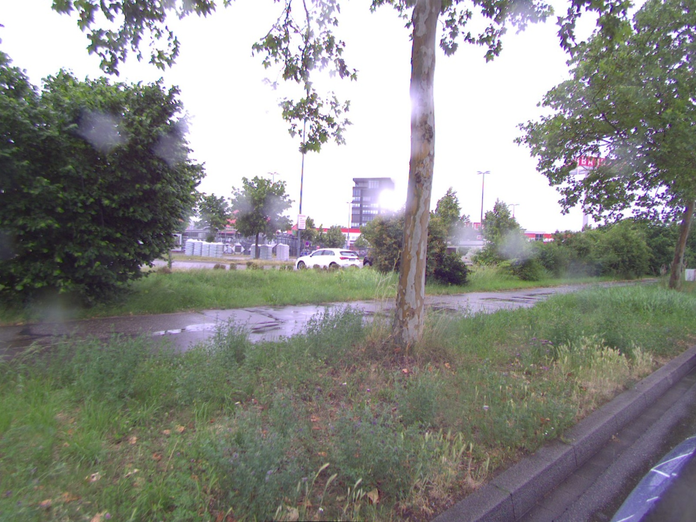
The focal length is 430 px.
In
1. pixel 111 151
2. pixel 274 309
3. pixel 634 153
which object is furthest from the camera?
pixel 634 153

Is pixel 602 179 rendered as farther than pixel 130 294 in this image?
Yes

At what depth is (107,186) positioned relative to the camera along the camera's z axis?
829 cm

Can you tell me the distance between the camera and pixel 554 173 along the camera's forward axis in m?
17.6

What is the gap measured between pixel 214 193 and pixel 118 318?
169 feet

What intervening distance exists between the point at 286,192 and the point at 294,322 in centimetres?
2983

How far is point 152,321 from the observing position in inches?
311

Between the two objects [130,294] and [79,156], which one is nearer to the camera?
[79,156]

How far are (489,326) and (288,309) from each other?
4.81 metres

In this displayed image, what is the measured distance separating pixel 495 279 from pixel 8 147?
1896cm

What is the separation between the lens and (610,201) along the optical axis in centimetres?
1750

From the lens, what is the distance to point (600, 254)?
32.7m

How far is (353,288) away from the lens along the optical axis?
15.0m

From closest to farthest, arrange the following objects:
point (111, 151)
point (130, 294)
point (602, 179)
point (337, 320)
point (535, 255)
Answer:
point (337, 320)
point (111, 151)
point (130, 294)
point (602, 179)
point (535, 255)

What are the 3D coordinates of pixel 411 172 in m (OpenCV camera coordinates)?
(0.73, -1.00, 5.11)

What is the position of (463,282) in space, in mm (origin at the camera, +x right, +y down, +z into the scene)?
(4993, 880, 19145)

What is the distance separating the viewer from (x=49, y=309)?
798 cm

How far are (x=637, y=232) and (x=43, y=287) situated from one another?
37.4 metres

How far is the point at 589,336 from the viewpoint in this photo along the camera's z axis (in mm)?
7218

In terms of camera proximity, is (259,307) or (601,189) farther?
(601,189)

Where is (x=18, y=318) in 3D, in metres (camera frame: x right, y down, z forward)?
(-5.75, 0.97, 7.16)

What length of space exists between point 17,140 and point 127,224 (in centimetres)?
230

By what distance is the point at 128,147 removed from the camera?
25.5 feet
